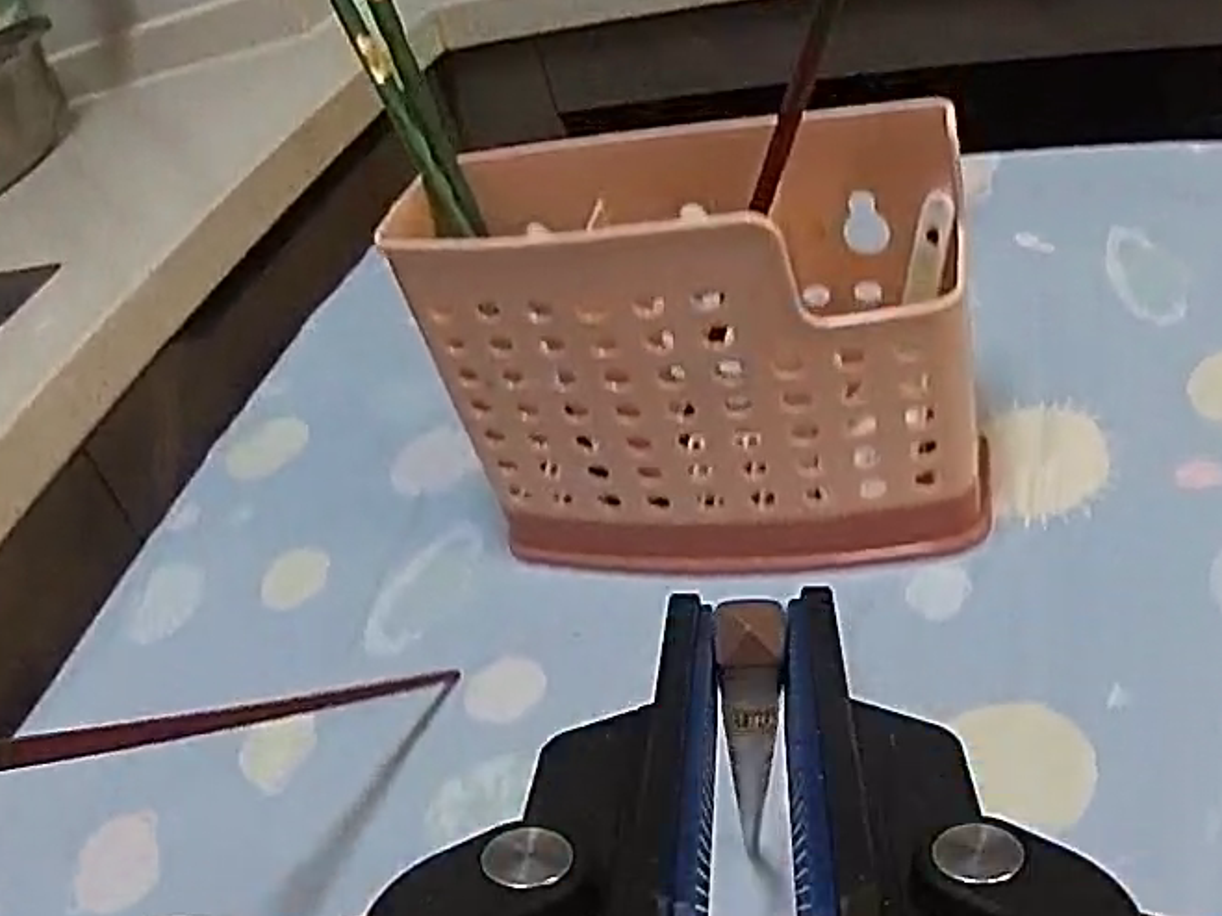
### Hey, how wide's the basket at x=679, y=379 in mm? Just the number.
179

